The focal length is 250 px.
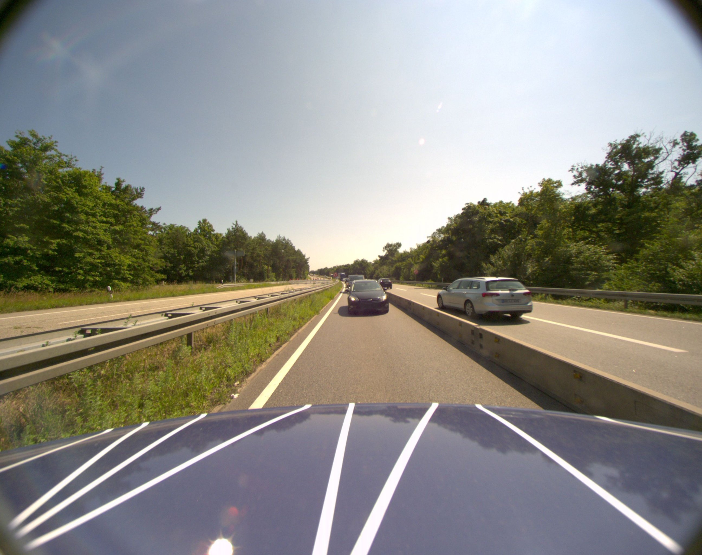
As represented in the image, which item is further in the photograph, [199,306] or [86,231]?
[86,231]

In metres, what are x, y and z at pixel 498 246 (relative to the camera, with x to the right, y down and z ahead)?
(18.34, -4.22, 30.95)

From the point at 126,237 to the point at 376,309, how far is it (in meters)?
22.8

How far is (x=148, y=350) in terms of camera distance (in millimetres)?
3243

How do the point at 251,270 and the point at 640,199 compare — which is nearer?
the point at 640,199

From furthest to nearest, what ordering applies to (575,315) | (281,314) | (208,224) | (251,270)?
(251,270)
(208,224)
(281,314)
(575,315)

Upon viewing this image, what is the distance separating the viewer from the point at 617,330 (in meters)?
6.99

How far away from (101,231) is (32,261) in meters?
3.94

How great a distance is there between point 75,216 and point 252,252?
47184 mm

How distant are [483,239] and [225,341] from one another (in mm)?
36471

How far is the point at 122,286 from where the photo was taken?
20.2 meters

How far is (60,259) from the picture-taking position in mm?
17833

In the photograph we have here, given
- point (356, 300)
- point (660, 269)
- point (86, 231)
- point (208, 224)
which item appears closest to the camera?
point (356, 300)

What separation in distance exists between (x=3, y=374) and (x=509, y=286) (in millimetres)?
8939

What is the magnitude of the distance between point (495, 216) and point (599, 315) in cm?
2674

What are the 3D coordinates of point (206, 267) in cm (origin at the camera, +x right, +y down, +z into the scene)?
(-3430, -305, 5784)

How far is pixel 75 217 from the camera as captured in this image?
679 inches

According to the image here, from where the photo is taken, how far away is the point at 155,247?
24087mm

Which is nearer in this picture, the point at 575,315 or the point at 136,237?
the point at 575,315

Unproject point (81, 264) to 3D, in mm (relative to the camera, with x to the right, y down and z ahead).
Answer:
(-19896, -1189, 18079)

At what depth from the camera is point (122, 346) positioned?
2.82 m

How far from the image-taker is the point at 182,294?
2101cm

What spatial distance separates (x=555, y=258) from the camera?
62.3ft
